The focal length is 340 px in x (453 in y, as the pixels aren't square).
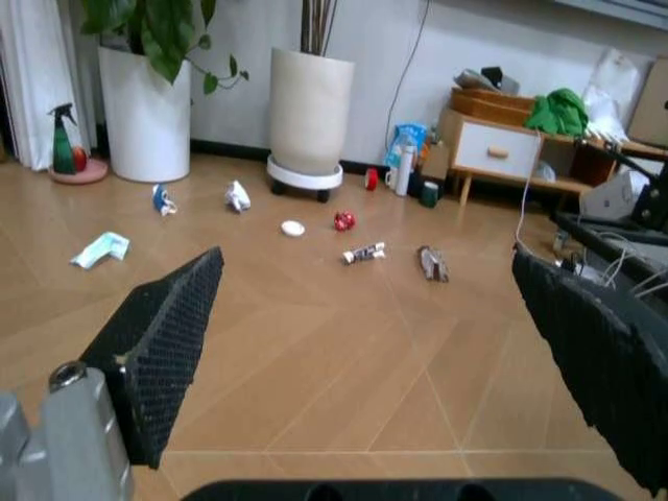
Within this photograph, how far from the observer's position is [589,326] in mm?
86

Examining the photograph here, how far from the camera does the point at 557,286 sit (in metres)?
0.10

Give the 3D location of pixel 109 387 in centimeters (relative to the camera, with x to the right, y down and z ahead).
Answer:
(-4.2, 2.0, 6.3)

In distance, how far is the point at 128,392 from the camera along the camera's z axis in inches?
2.52

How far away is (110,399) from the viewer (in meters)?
0.06

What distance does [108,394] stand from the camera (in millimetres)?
62

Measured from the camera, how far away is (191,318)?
0.09 meters

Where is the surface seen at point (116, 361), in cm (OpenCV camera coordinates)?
(-4.2, 1.6, 6.5)

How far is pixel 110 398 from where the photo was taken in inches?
2.48

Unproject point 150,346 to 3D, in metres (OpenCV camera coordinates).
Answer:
(-0.038, 0.015, 0.070)

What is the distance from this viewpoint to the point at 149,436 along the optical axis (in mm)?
70

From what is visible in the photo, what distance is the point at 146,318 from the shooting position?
7.5 cm
